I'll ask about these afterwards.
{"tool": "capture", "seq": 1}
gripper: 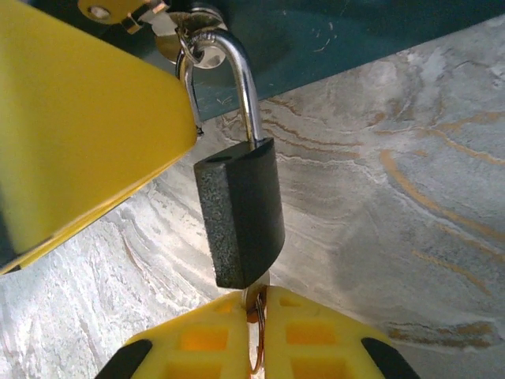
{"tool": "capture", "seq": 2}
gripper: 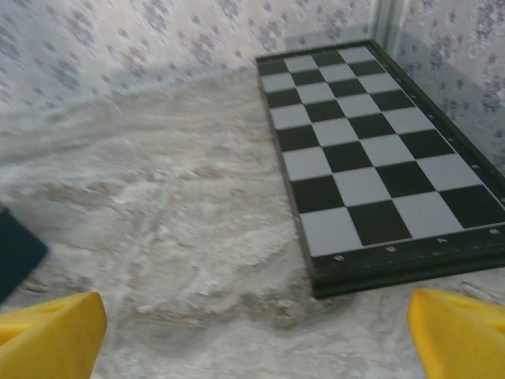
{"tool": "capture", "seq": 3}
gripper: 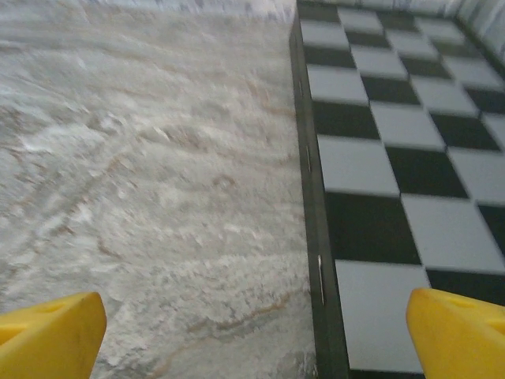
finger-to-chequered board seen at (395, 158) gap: 12.1 cm
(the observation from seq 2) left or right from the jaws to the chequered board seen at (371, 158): right
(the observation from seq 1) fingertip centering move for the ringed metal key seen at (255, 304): left 0.1 cm / up 0.8 cm
